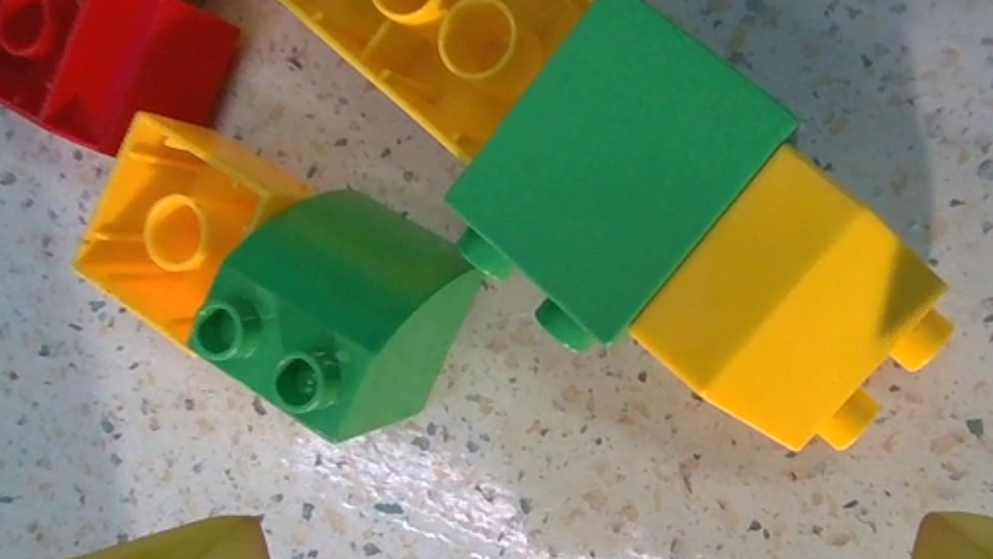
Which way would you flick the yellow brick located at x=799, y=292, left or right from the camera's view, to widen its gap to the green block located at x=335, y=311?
right
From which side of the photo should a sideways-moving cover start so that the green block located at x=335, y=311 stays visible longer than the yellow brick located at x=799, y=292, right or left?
right
